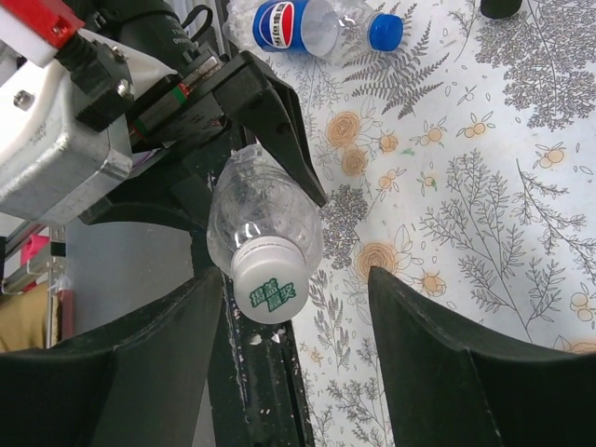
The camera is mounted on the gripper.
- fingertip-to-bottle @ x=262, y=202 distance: 54 millimeters
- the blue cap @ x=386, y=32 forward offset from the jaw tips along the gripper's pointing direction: 262 millimeters
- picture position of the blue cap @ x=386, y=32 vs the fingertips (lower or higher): Higher
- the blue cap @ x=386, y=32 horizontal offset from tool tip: Right 79 millimeters
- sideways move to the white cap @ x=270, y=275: Left 9 millimeters
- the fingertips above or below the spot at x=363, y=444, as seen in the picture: Above
